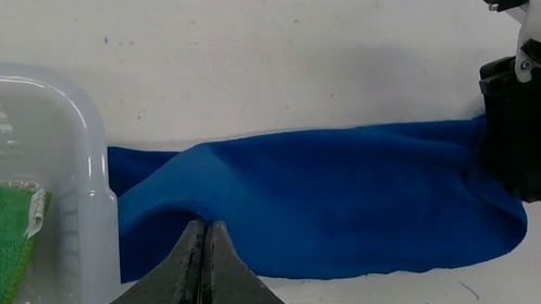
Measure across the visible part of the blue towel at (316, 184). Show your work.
Physical size: about 11.4 cm
Edge pixels: (312, 131), (324, 278)
Apparent size = sqrt((324 - 312)^2 + (278 - 131)^2) = 147 px
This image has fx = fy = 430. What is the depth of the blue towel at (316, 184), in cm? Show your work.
Depth = focal length * physical size / apparent size = 430 * 11.4 / 147 = 33.3 cm
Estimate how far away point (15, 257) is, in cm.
21.6
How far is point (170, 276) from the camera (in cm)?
9.5
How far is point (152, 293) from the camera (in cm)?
8.5
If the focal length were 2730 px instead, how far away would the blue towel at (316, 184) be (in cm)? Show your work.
Depth = focal length * physical size / apparent size = 2730 * 11.4 / 147 = 211.7 cm
